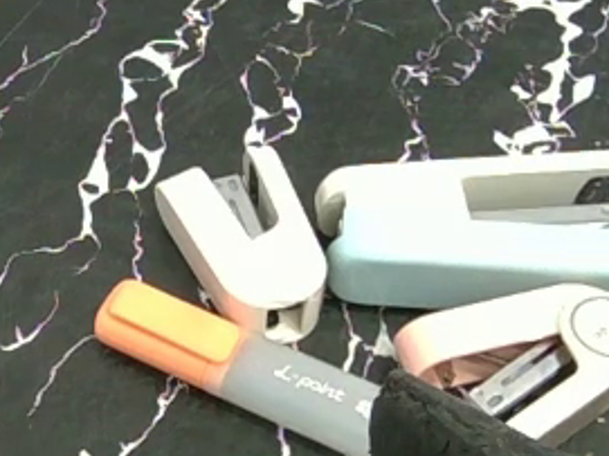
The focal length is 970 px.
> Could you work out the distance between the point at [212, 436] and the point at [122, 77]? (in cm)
Around 15.5 cm.
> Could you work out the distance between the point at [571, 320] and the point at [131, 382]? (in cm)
Around 13.0 cm.
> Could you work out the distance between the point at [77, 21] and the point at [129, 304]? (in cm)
Around 15.1 cm.
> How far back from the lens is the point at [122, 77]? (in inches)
Around 14.9 in.
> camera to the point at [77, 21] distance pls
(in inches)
Around 15.5 in.
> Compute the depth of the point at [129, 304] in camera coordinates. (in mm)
Around 298 mm.
